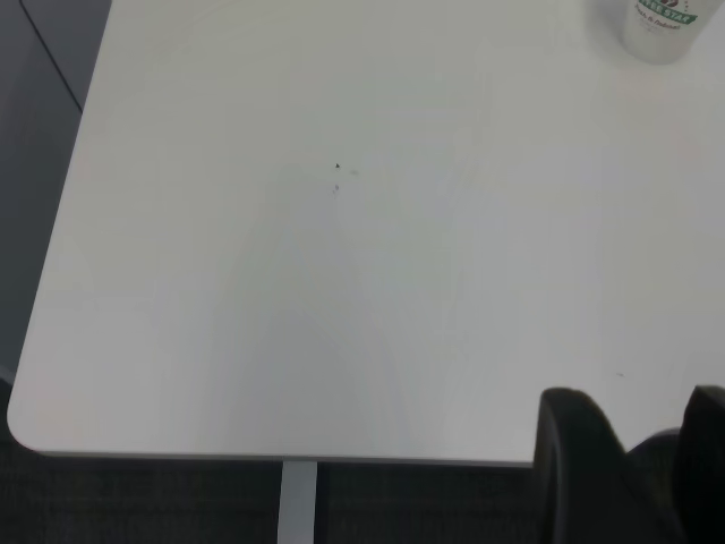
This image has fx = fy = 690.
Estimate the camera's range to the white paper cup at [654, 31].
The white paper cup at [654, 31] sits 574 millimetres from the camera.
